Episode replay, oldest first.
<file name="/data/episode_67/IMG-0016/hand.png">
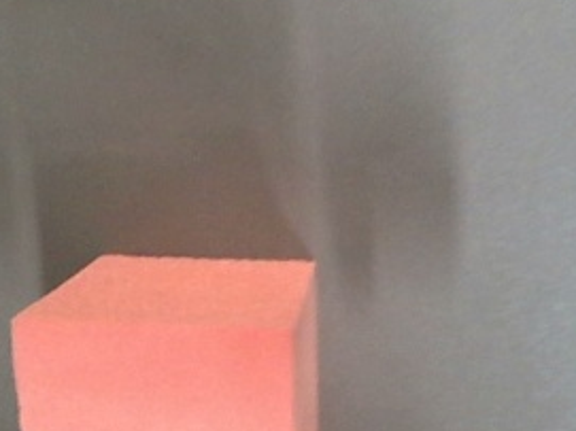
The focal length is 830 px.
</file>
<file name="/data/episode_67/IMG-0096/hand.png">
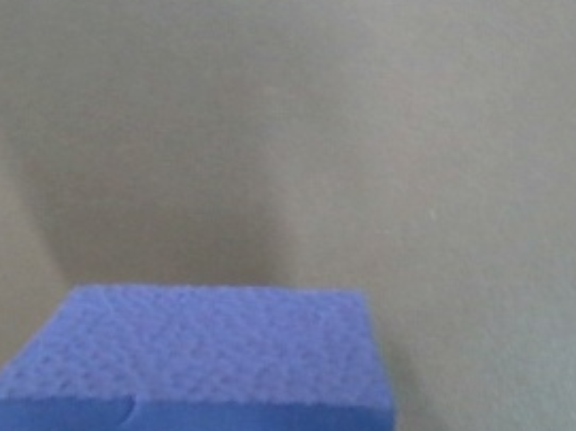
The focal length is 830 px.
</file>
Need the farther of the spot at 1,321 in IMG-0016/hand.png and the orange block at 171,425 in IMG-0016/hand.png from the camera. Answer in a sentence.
For the spot at 1,321 in IMG-0016/hand.png versus the orange block at 171,425 in IMG-0016/hand.png, the deeper object is the spot at 1,321 in IMG-0016/hand.png.
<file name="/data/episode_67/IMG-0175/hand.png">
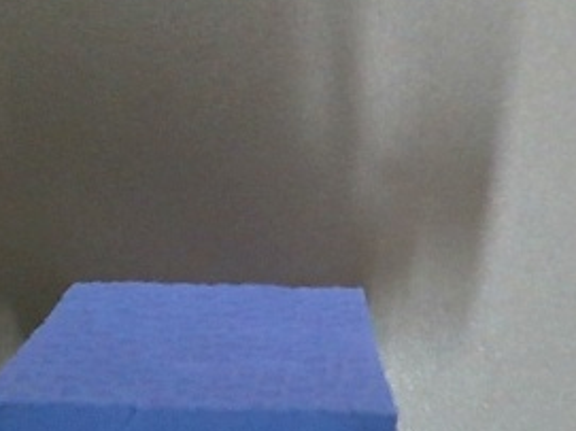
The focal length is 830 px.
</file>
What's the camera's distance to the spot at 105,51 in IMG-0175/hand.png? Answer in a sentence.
The spot at 105,51 in IMG-0175/hand.png appears at a camera distance of 15.3 cm.
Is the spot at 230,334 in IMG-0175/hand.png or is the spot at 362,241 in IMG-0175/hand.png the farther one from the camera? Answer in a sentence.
Comparing how far the spot at 230,334 in IMG-0175/hand.png and the spot at 362,241 in IMG-0175/hand.png are from the camera, the farther is the spot at 362,241 in IMG-0175/hand.png.
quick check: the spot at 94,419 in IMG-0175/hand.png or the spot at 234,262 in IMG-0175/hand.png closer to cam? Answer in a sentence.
Measured from the camera, the closer of the spot at 94,419 in IMG-0175/hand.png and the spot at 234,262 in IMG-0175/hand.png is the spot at 94,419 in IMG-0175/hand.png.
